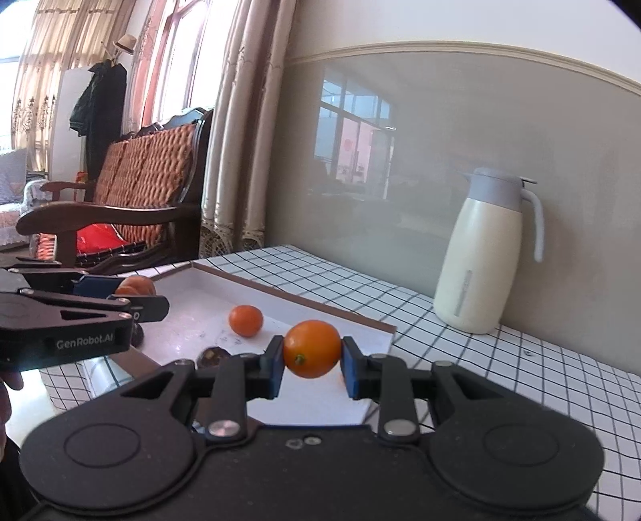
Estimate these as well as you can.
Between point (311, 245) and point (286, 437), the object deeper in the scene is point (311, 245).
The camera is separated from point (302, 100) by 73 cm.
In the real scene, point (311, 245) and point (146, 169) are separated by 86 cm, point to point.
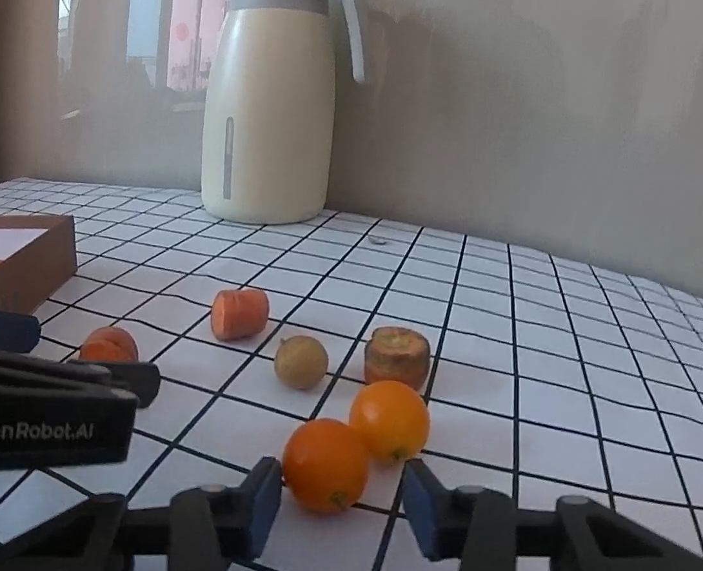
Between point (295, 303) and point (48, 181), the object deeper in the scene is point (48, 181).
The camera is separated from point (53, 116) by 62 cm.
In the real scene, point (295, 303) and point (366, 237) are separated by 16 cm, point to point.
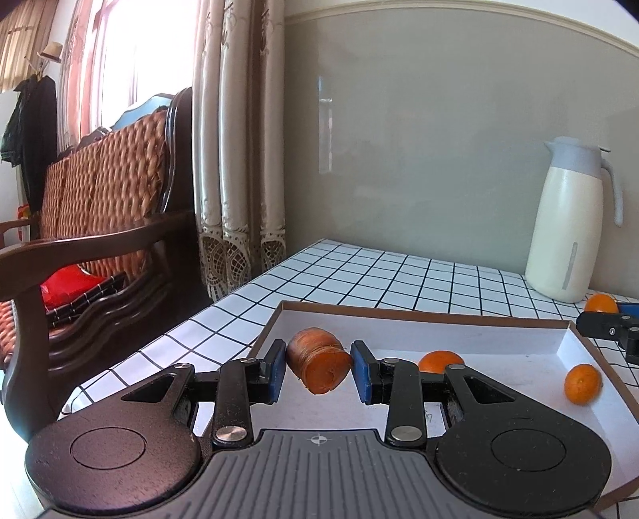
Between point (206, 182) and point (72, 280), the object deeper in the scene is point (72, 280).
The camera is separated from point (542, 104) by 37 cm.
In the real scene, point (574, 240) and point (554, 260) are separated by 5 cm, point to point.
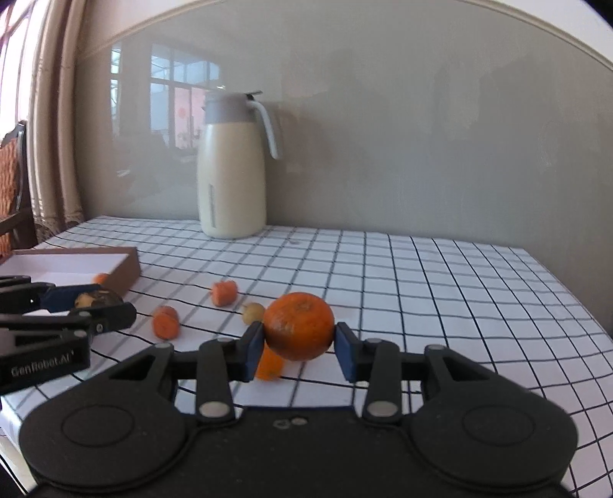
Between point (168, 54) and point (492, 314), the object deeper in the scene is point (168, 54).
The camera is separated from point (392, 218) by 55 cm.
In the real scene, point (227, 46) and point (168, 54) are separated by 17 cm, point to point.
